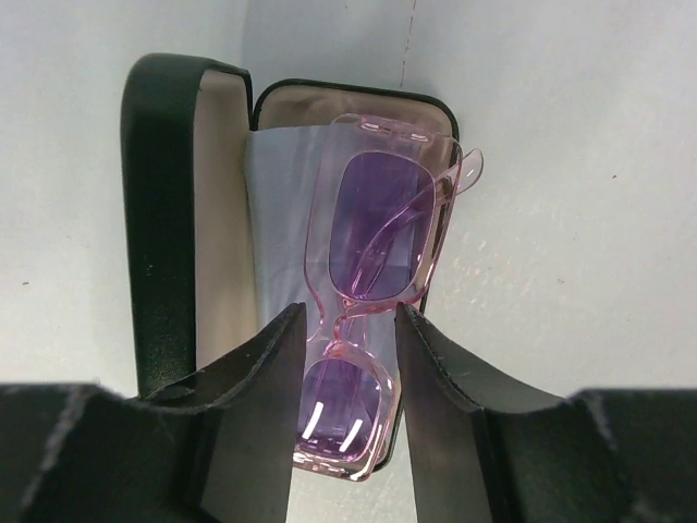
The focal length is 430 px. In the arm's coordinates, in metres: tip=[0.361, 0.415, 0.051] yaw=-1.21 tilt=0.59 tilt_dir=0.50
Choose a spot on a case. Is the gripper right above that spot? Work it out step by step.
Case: at (190, 117)
Where the gripper would land: (352, 304)
Offset right in the picture ≈ -0.023 m
Offset up in the picture ≈ 0.064 m
Picture right, in the arm's axes = (cos(yaw), sin(yaw)) = (cos(-1.21), sin(-1.21)) = (0.353, -0.936)
Picture up, in the arm's axes = (-sin(yaw), cos(yaw)) = (0.936, 0.353)
Move = offset right × picture right + offset up × picture up = -0.023 × (0.353, -0.936) + 0.064 × (0.936, 0.353) = (0.052, 0.044) m
Goal = tip + move = (0.361, 0.415) + (0.052, 0.044) = (0.413, 0.459) m
Length of the move = √(0.052² + 0.044²) = 0.068 m
Lined up (within 0.02 m)? 0.068 ≥ 0.02, so no
